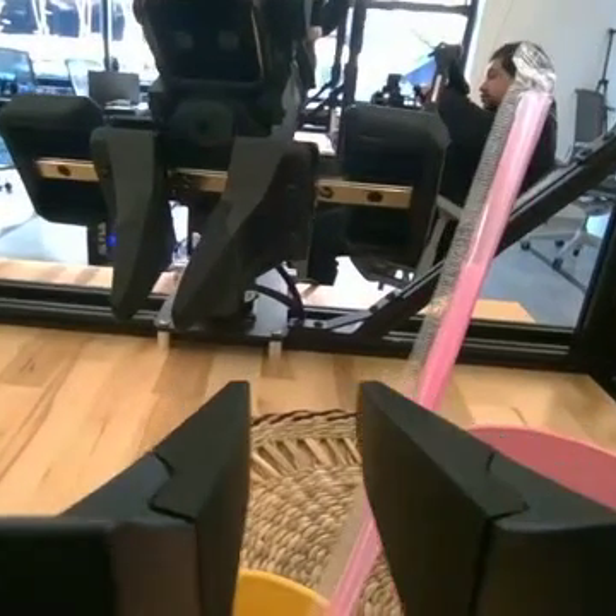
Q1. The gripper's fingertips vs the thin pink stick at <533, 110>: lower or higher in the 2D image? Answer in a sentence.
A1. In the 2D image, the gripper's fingertips appear lower than the thin pink stick at <533, 110>.

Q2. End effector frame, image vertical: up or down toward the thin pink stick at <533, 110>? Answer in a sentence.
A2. For pointing at the thin pink stick at <533, 110>, the required shift in the wrist image is up.

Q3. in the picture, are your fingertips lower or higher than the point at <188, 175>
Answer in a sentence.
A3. In the picture, the fingertips appear lower than the point at <188, 175>.

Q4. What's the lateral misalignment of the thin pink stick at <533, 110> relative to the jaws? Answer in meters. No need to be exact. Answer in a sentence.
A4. Measured sideways from the fingers, the position of the thin pink stick at <533, 110> is 0.06 metres to the right.

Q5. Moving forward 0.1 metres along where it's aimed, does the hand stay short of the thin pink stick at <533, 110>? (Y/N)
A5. N.

